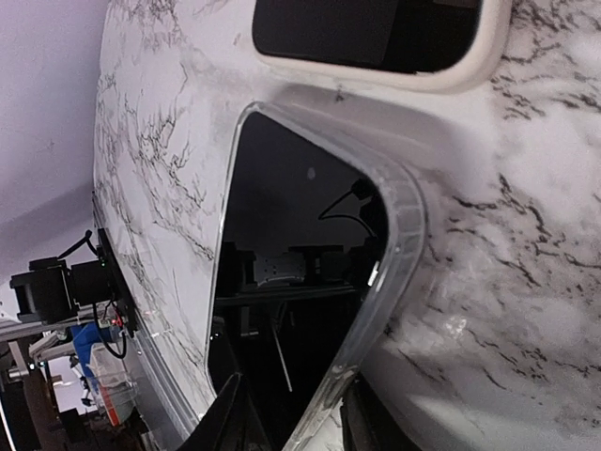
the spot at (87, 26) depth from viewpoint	39.9cm
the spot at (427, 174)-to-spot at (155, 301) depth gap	19.3cm
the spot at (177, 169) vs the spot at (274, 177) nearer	the spot at (274, 177)
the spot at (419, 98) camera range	6.6cm
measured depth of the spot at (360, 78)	6.7cm
